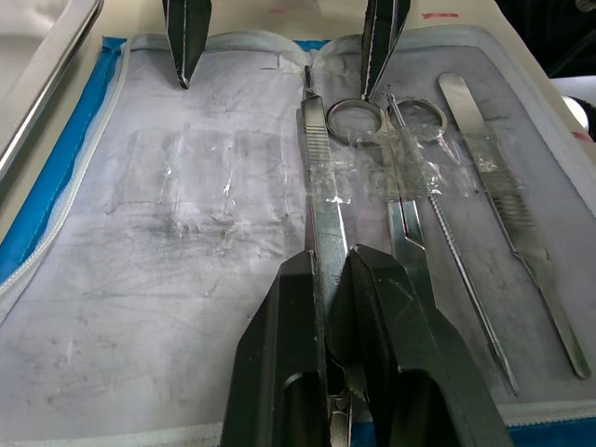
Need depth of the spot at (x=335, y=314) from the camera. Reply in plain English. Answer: From the viewpoint of this photo, the spot at (x=335, y=314) is 9.1 centimetres away.
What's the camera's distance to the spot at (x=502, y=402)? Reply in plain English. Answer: The depth of the spot at (x=502, y=402) is 8.4 centimetres.
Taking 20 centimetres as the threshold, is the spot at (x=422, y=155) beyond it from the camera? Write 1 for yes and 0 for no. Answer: 0
